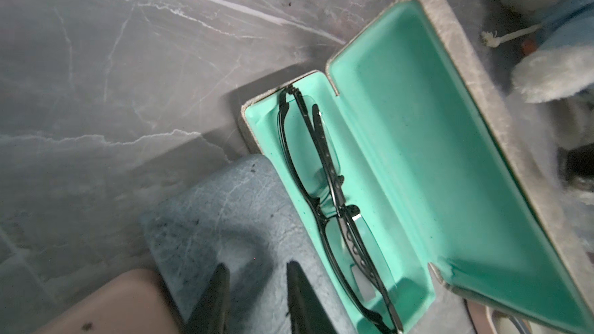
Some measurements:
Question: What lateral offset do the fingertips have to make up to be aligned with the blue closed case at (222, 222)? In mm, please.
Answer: Roughly 19 mm to the left for the blue closed case at (222, 222).

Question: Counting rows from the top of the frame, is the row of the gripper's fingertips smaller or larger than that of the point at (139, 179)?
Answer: The row number is larger for the gripper's fingertips.

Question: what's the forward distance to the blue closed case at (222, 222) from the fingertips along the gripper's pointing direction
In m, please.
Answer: The blue closed case at (222, 222) is 0.012 m ahead.

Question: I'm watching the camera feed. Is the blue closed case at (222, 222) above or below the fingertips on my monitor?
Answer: The blue closed case at (222, 222) appears above the fingertips in the camera image.

